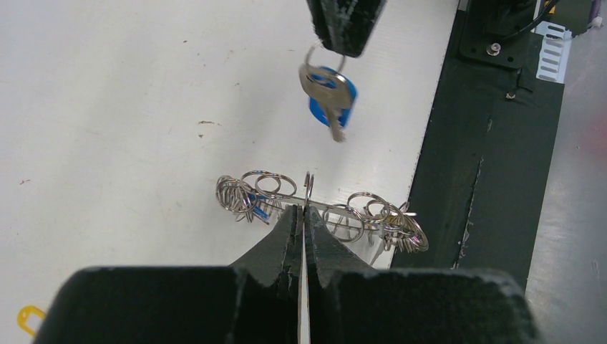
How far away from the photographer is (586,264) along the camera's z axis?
0.972 ft

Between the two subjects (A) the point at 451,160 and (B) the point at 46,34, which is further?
(B) the point at 46,34

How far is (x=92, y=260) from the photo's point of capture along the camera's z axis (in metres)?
0.326

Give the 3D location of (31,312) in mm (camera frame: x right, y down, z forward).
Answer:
(-288, 143, 320)

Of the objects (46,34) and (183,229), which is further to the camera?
(46,34)

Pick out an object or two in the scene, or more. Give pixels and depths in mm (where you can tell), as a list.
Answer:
- blue key [328, 97]: 133 mm
- keyring [309, 190]

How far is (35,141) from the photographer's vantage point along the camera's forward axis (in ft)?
1.168

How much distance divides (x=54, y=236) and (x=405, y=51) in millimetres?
439

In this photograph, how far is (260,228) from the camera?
12.66 inches

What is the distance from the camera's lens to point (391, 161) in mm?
327

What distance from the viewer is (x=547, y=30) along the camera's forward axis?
34.5cm

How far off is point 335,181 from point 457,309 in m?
0.296

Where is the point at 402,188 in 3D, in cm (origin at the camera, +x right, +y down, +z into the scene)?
(9.8, 1.4, 32.1)

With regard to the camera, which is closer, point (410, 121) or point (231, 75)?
point (410, 121)

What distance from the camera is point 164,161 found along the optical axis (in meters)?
0.342

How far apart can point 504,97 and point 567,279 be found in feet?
0.629

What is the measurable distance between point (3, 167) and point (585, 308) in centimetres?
62.9

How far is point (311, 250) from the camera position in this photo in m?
0.090
